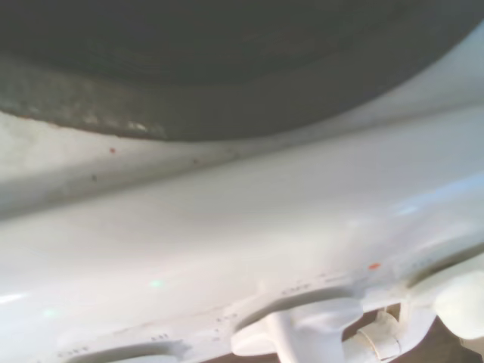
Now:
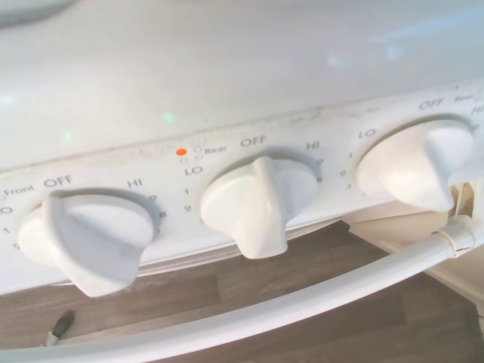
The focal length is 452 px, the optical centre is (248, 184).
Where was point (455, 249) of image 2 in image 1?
[380, 358]
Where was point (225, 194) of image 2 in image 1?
out of view
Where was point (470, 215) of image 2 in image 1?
[396, 318]
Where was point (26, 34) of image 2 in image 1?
out of view
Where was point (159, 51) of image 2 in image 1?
out of view
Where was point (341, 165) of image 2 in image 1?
[206, 337]
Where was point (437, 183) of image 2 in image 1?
out of view
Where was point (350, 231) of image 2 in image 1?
hidden
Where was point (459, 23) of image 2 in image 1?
[299, 236]
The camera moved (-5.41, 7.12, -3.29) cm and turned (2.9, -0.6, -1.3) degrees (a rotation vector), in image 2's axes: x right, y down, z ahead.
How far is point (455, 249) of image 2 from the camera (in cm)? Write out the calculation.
Match in image 1: (380, 358)
Lens distortion: small
With the camera's turn undone = (380, 358) rotated by (-2.9, 0.6, 1.3) degrees = (384, 389)
Shift in y = 389 - 249 = 140 px
Pixels from centre = 389 - 184 = 205 px
Depth = (focal length · move down - pixels from centre · move ahead) / shift = (452 · 7.12 - 205 · (-3.29)) / 140 = (3218.24 - (-674.45)) / 140 = 3892.69 / 140 = 27.8 cm
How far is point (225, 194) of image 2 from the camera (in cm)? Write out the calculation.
Match in image 1: out of view, so can't triangulate
Depth by eye ≈ 17.7 cm
